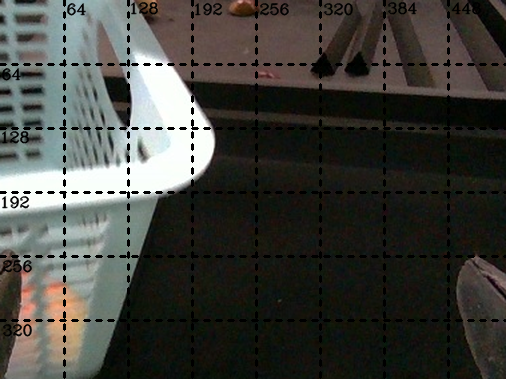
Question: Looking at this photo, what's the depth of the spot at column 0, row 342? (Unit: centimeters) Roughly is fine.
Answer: 9

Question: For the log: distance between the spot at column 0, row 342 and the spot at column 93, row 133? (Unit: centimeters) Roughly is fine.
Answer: 30

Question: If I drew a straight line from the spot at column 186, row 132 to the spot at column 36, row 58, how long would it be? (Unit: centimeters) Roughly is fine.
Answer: 23

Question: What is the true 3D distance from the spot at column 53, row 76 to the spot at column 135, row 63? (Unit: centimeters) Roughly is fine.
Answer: 16

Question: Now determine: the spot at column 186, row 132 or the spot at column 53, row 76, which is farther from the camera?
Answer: spot at column 53, row 76

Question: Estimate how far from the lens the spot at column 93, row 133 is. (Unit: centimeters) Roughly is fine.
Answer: 37

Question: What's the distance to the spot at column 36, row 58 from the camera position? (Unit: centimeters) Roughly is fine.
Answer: 39

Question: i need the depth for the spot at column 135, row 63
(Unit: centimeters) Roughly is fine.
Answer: 27

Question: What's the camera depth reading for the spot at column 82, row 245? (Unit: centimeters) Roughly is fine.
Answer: 23

